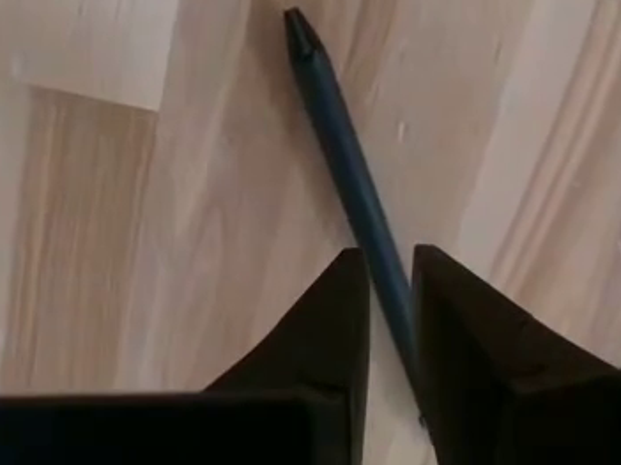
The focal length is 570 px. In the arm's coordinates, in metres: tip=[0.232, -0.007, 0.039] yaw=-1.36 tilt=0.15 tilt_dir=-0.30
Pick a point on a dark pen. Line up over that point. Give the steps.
Dark pen: pixel (338, 133)
Going straight down, the gripper lands at: (357, 198)
Error right in the image ≈ -0.005 m
Error up in the image ≈ 0.018 m
Image right, in the arm's axes = (cos(yaw), sin(yaw)) = (cos(-1.36), sin(-1.36)) = (0.209, -0.978)
Image up, in the arm's axes = (-sin(yaw), cos(yaw)) = (0.978, 0.209)
Move = error right × image right + error up × image up = -0.005 × (0.209, -0.978) + 0.018 × (0.978, 0.209) = (0.017, 0.009) m
Goal = tip + move = (0.232, -0.007) + (0.017, 0.009) = (0.249, 0.002) m
Length of the move = √(0.017² + 0.009²) = 0.019 m
Lined up to begin with (within 0.02 m)? 0.019 < 0.02, so yes
